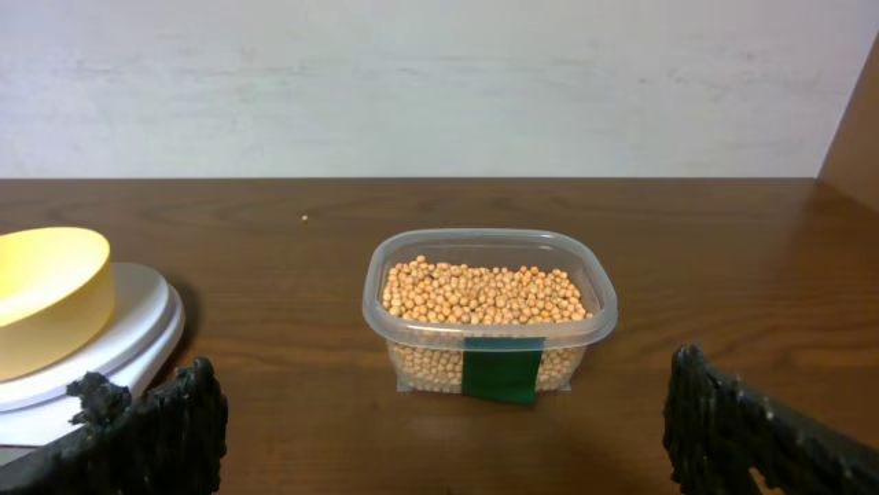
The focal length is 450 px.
Question: By how much should the gripper move forward to bring its tips level with the pale yellow bowl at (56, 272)? Report lengths in cm. Format: JSON
Answer: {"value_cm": 21.2}

Question: Tell me how much farther the gripper must advance to line up with the white scale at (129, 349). Report lengths in cm. Format: JSON
Answer: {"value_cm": 16.1}

